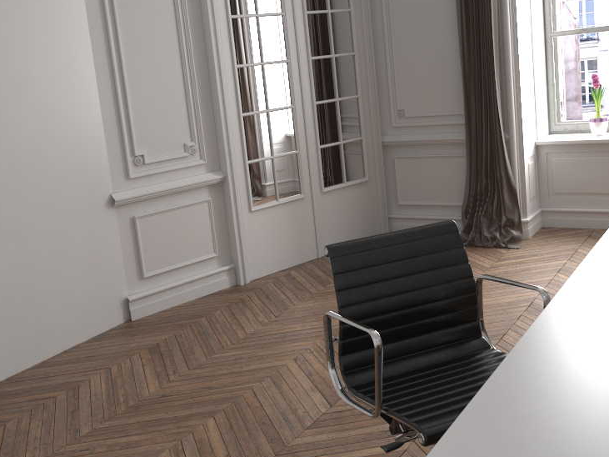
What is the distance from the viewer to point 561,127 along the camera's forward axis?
19.5 feet

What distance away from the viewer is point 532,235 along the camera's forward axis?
5.69 m

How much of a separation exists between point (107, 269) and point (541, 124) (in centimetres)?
352

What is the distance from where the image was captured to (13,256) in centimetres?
392

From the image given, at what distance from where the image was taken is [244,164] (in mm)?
5105

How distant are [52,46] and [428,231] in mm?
2672

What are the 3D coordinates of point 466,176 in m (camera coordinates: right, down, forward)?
(1.24, -0.40, 5.69)

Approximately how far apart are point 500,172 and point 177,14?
8.48 feet

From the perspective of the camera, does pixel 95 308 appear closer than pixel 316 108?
Yes

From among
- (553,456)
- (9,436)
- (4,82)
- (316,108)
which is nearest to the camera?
(553,456)

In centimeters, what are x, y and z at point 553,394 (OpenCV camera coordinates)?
(52, 35, 160)

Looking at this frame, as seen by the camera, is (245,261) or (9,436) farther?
(245,261)

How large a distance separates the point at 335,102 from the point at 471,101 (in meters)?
1.01

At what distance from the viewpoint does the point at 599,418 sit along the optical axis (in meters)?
1.48

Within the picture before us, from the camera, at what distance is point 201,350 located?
4052mm

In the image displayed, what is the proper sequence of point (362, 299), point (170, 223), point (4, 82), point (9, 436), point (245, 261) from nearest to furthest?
point (362, 299) < point (9, 436) < point (4, 82) < point (170, 223) < point (245, 261)

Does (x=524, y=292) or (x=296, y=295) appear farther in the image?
(x=296, y=295)

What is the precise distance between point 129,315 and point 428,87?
288 centimetres

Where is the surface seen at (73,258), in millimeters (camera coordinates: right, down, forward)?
(-1350, 173, 4272)

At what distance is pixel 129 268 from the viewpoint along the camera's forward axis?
4.64m

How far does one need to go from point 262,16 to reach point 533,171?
2.39 meters

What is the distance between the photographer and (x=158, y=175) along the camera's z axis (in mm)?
4711

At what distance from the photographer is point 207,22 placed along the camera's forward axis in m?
4.77
